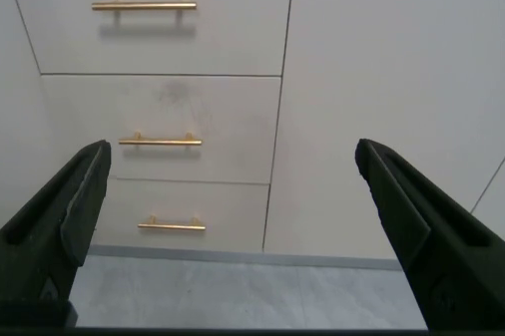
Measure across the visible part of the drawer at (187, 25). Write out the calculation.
Physical size: about 39.8 cm
Edges: (26, 25), (285, 25)
Apparent size = 285 - 26 = 259 px
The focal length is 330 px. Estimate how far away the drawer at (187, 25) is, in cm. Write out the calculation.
Depth = focal length * physical size / apparent size = 330 * 39.8 / 259 = 50.7 cm
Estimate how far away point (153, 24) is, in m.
0.491
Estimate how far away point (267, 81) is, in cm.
53.5
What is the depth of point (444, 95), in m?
0.527
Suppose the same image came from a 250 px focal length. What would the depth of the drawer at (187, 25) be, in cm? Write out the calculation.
Depth = focal length * physical size / apparent size = 250 * 39.8 / 259 = 38.4 cm
